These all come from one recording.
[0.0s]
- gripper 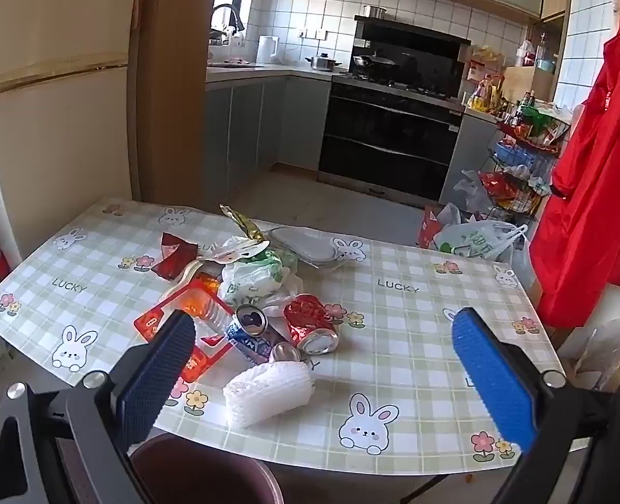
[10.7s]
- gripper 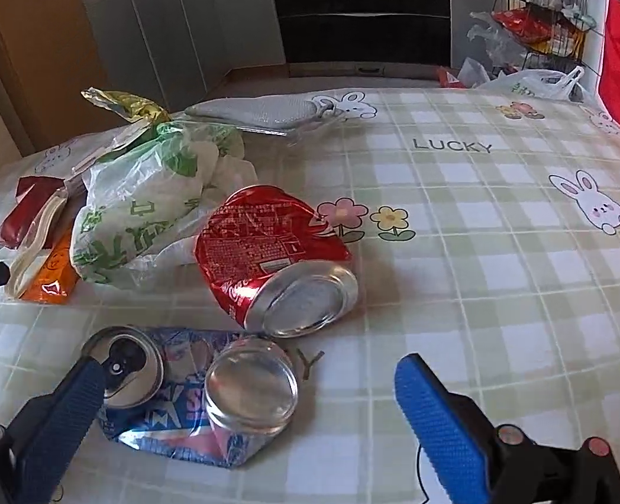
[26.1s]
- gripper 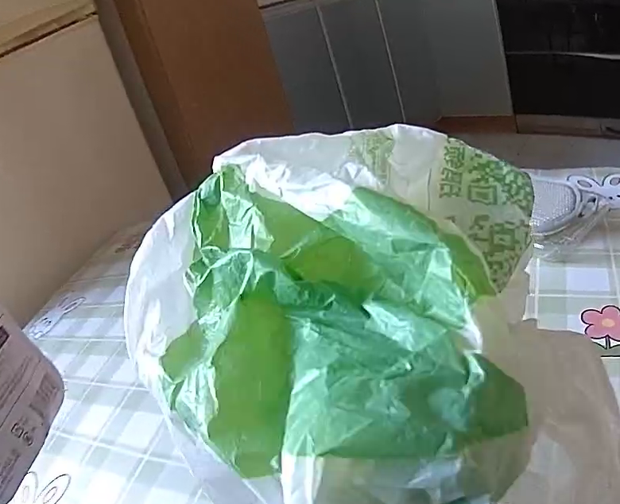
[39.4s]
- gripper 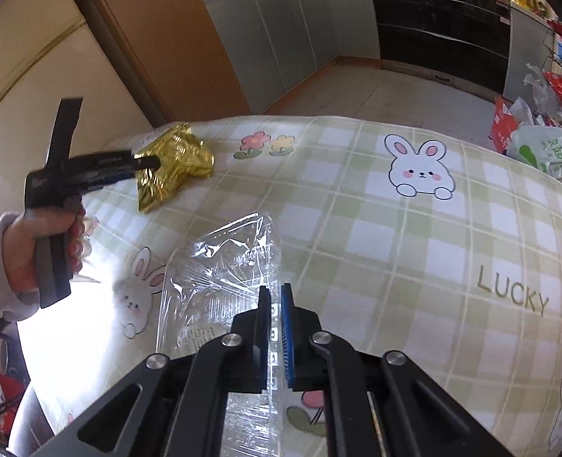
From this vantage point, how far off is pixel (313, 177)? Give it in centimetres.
23.4
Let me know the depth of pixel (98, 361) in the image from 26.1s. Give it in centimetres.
47.3
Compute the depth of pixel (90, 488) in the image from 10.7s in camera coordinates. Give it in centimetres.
14.8
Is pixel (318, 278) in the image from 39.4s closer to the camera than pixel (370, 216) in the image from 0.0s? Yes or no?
yes
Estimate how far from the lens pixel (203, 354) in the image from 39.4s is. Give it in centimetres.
6.7
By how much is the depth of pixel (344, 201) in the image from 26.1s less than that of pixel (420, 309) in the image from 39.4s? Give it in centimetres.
3.4
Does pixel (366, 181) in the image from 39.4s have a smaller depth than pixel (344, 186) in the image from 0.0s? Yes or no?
yes
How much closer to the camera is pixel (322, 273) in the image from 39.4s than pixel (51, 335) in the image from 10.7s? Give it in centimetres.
5.1
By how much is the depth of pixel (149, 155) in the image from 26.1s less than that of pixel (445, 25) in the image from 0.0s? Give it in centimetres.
101.1
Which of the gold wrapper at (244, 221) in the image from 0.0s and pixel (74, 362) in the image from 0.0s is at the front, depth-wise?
pixel (74, 362) in the image from 0.0s
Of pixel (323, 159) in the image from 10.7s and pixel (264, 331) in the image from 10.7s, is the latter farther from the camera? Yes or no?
no
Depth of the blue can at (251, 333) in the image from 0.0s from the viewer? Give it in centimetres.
46.6
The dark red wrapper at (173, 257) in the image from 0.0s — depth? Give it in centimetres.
59.5
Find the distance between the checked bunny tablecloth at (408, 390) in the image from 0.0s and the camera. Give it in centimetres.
45.9
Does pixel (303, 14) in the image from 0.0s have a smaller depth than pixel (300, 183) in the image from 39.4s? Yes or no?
no
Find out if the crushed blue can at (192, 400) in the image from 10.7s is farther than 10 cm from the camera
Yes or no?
yes
